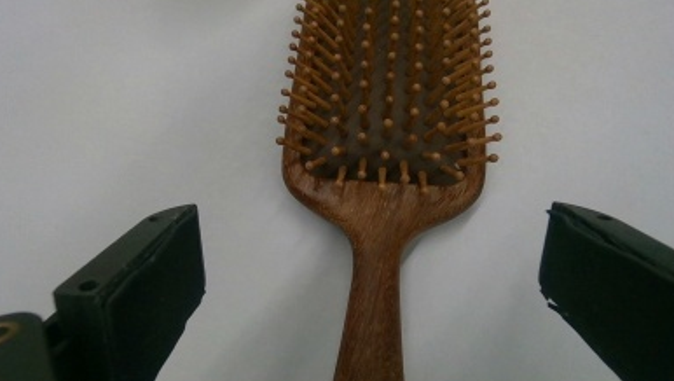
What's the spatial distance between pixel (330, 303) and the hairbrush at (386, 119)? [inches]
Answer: 2.9in
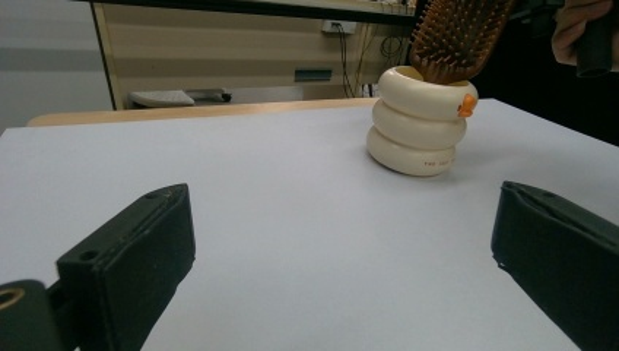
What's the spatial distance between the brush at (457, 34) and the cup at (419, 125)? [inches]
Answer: 3.9in
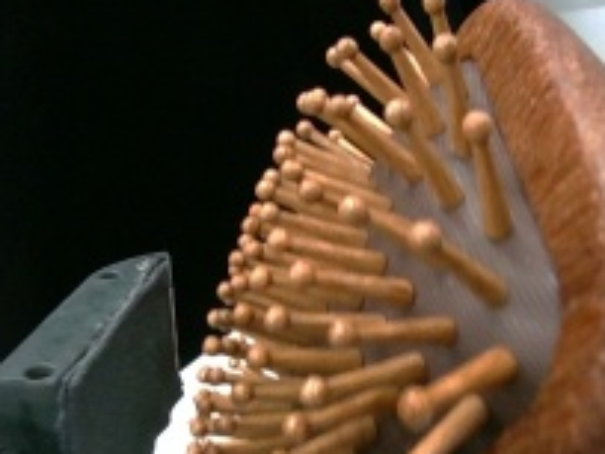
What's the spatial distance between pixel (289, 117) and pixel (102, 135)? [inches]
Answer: 16.3in
